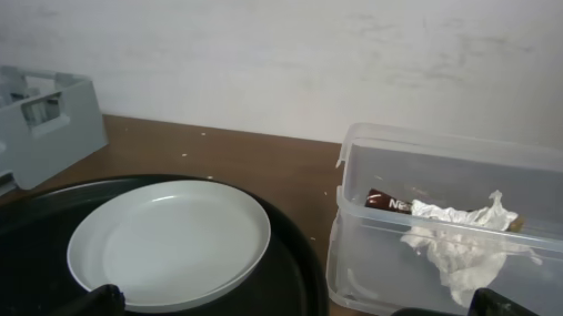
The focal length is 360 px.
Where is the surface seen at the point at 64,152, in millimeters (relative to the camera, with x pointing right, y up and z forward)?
(-295, 7, 501)

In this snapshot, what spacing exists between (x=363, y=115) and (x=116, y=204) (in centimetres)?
40.2

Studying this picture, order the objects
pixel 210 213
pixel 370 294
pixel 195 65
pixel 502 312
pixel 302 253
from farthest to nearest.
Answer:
1. pixel 195 65
2. pixel 210 213
3. pixel 302 253
4. pixel 370 294
5. pixel 502 312

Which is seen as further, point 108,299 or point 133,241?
point 133,241

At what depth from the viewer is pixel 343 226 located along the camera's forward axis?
280mm

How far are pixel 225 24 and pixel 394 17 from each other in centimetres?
26.2

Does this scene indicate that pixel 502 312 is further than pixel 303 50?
No

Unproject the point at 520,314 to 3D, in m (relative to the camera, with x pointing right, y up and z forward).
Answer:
(0.051, -0.033, 0.072)

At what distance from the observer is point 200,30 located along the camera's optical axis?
0.60m

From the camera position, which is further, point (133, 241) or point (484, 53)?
point (484, 53)

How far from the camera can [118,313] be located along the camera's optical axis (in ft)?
0.30

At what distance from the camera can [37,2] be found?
63.5 centimetres

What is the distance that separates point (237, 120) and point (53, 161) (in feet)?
0.95

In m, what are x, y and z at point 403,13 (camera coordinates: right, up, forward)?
(0.180, 0.211, 0.528)

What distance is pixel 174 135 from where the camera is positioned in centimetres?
62.7

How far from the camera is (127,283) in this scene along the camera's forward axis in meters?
0.32

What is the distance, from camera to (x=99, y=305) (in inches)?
3.30

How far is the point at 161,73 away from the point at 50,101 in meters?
0.20

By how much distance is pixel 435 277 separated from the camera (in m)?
0.29

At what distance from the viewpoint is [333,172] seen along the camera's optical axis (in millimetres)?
537

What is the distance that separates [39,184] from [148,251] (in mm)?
215

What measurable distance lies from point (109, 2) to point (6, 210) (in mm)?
383

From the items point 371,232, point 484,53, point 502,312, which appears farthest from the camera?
point 484,53
